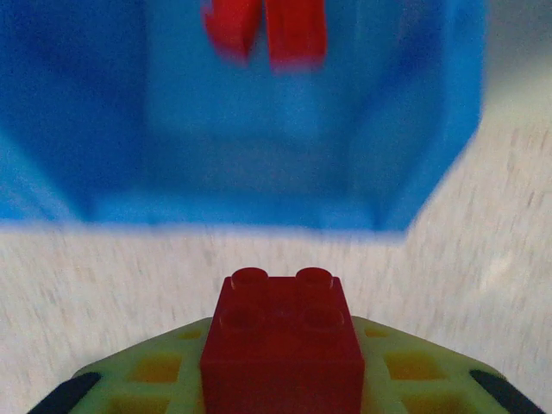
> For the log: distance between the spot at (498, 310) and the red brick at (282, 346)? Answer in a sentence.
The estimated distance from the red brick at (282, 346) to the spot at (498, 310) is 0.197m.
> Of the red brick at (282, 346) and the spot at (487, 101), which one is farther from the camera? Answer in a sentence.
Checking the spot at (487, 101) against the red brick at (282, 346), the farther from the camera turns out to be the spot at (487, 101).
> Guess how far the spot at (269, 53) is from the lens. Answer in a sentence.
The depth of the spot at (269, 53) is 0.187m.
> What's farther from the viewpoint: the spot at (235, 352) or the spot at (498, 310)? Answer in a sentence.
Between the spot at (498, 310) and the spot at (235, 352), the one that lies farther from the camera is the spot at (498, 310).
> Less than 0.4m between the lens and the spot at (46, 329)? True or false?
true
